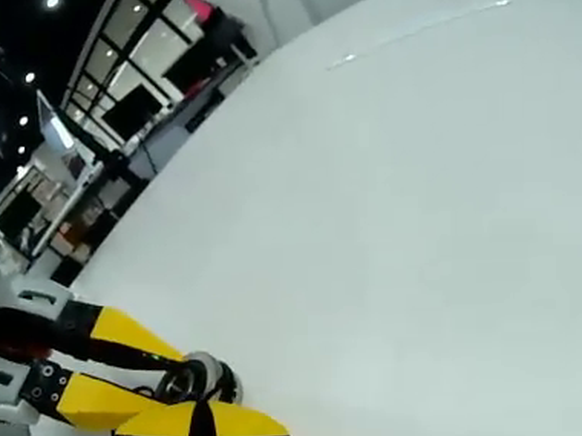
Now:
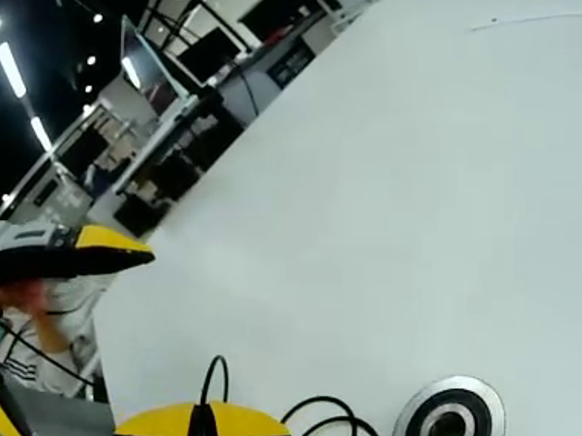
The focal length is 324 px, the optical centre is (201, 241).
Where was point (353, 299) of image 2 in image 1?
[176, 316]
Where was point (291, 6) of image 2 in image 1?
[210, 58]
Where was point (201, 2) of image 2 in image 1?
[127, 58]
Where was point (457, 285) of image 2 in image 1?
[241, 295]
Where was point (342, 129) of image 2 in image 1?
[205, 183]
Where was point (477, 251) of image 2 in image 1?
[260, 268]
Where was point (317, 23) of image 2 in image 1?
[233, 73]
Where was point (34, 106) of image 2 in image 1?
out of view
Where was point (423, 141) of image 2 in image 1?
[252, 185]
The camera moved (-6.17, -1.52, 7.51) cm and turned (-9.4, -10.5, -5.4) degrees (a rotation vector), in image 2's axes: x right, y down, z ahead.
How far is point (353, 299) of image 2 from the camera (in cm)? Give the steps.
Same point in image 1: (176, 316)
Lens distortion: too large to triangulate
Depth by eye: about 16.3 cm
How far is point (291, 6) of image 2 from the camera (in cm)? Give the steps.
Same point in image 1: (210, 58)
Lens distortion: too large to triangulate
Depth by eye: about 185.4 cm
